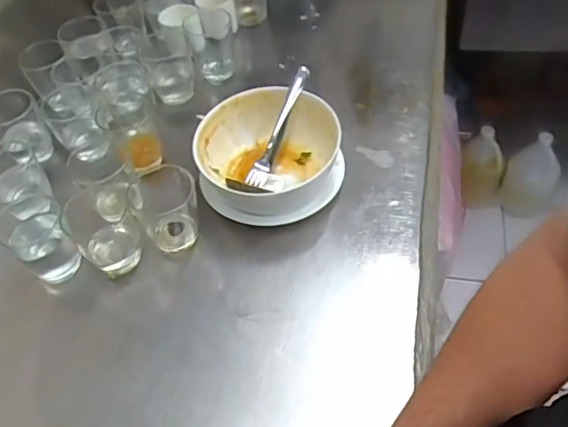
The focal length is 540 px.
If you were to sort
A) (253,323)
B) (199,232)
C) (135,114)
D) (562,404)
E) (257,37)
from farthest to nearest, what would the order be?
(257,37)
(135,114)
(199,232)
(253,323)
(562,404)

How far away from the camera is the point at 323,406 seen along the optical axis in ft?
1.750

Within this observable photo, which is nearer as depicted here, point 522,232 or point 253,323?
point 253,323

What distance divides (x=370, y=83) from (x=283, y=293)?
383mm

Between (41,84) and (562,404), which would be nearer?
(562,404)

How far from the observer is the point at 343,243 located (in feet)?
2.200

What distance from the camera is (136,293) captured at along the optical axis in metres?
0.656

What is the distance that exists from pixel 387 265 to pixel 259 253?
16.1 centimetres

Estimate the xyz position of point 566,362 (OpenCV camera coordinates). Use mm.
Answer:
(190, 100, 363)

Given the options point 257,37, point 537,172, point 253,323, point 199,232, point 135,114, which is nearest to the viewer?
point 253,323

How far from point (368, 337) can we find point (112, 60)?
57.4cm

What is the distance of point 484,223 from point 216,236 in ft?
4.209

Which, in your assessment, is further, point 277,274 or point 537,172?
point 537,172

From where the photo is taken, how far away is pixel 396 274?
62.9 centimetres

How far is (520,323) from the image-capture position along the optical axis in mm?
360

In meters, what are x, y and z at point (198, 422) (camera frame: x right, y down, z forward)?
(-0.087, 0.210, 0.545)

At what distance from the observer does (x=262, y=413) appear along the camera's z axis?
1.780 feet

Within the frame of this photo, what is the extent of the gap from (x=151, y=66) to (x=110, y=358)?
0.439 meters

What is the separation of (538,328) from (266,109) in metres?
0.517

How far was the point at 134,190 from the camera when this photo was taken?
27.59 inches

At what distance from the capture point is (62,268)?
67.4cm

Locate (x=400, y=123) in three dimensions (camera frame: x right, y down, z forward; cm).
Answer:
(17.3, -13.4, 80.2)

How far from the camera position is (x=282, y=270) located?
665 mm
